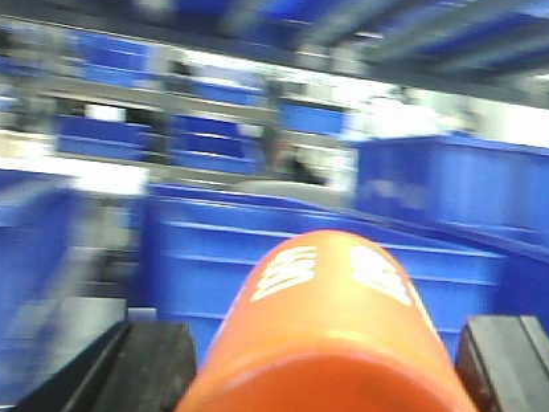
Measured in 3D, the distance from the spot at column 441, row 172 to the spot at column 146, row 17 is 69.1 cm.
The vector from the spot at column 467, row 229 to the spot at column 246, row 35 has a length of 65.1 cm.
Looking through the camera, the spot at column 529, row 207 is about 119.1 cm away.
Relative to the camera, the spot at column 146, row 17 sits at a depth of 136.3 cm.
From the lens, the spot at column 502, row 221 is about 117.9 cm away.
